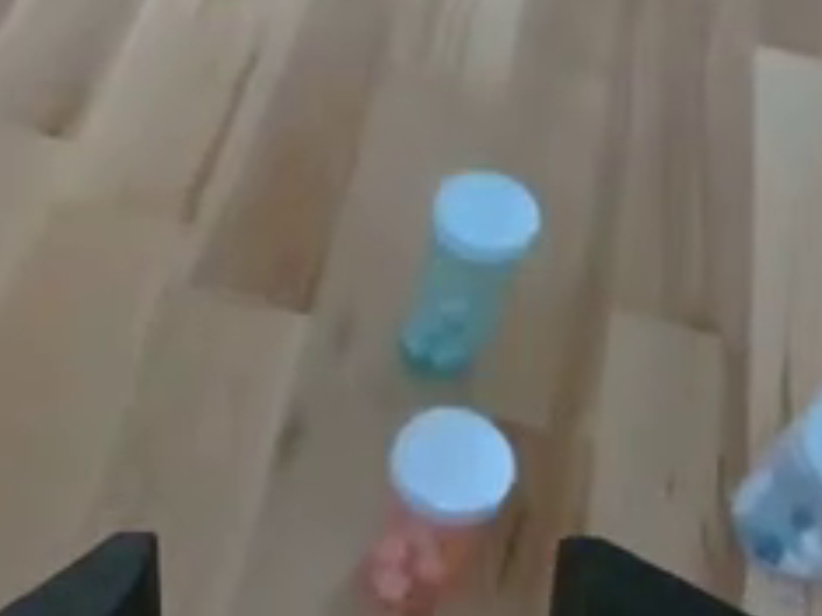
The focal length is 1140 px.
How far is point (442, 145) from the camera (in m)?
0.383
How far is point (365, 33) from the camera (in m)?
0.410
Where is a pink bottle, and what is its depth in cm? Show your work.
Pixel: (449, 453)
Opposite edges: (393, 500), (488, 523)
Span in pixels = sqrt((488 - 393)^2 + (523 - 500)^2) = 98 px
Physical span: about 2.1 cm
Distance from the camera = focal length * physical span / span in pixels = 1140 * 2.1 / 98 = 24.4 cm
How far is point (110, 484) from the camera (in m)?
0.304
